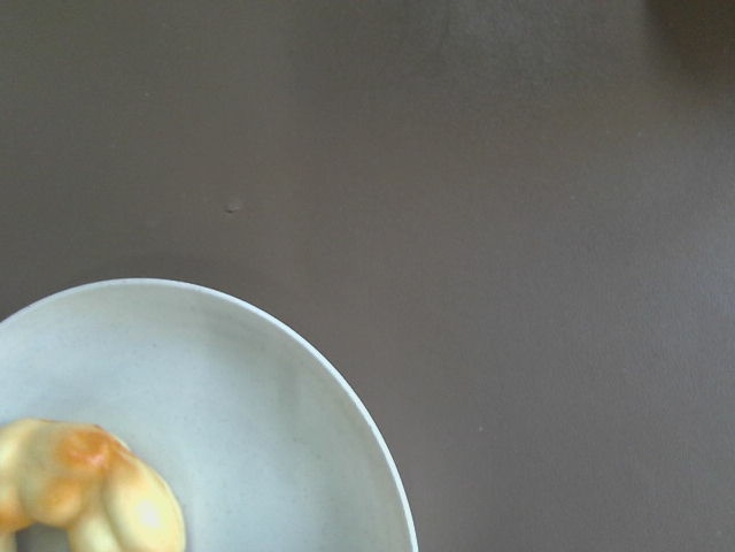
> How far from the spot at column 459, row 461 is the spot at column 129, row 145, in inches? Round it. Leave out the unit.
7
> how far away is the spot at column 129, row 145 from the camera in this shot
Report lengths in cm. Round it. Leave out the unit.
23
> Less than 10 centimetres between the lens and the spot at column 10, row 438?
No
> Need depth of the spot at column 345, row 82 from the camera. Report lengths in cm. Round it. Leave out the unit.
21
